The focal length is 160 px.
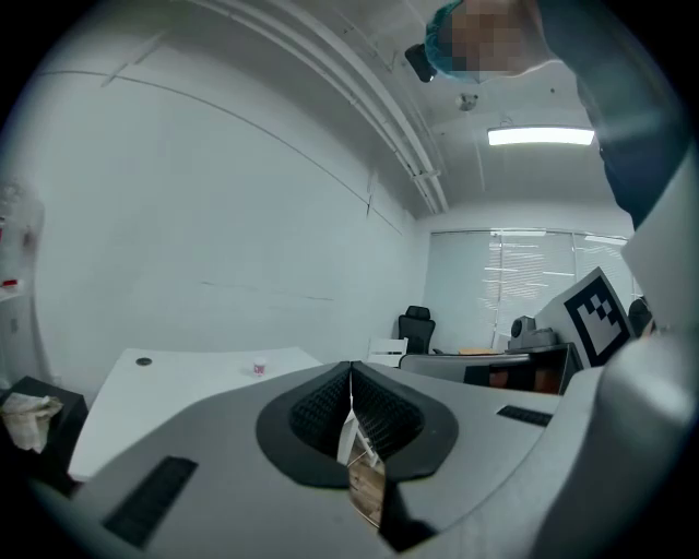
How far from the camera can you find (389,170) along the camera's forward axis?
1.925 m

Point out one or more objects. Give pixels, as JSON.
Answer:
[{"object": "reddish band", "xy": [259, 368]}]

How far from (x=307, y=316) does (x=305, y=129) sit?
1.490 m

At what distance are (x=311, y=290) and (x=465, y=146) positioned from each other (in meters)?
2.862

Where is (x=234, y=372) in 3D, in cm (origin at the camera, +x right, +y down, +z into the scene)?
(-46.3, 37.2, 53.8)

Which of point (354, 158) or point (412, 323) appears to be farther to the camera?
point (412, 323)

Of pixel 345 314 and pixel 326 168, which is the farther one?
pixel 345 314

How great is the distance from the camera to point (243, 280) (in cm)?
87.2

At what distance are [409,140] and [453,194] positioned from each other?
1.459 meters

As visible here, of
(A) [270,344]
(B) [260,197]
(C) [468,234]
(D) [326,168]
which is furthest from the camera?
(C) [468,234]

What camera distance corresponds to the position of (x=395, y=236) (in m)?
2.098

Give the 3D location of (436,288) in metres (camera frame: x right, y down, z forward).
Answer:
(1.291, 0.115, 2.272)

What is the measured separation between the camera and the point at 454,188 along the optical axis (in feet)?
7.192

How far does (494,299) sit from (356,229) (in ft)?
6.581

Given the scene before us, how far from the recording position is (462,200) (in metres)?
2.122

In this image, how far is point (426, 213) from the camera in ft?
8.039

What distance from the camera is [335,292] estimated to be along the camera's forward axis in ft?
4.667

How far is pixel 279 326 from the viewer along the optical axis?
1063 millimetres
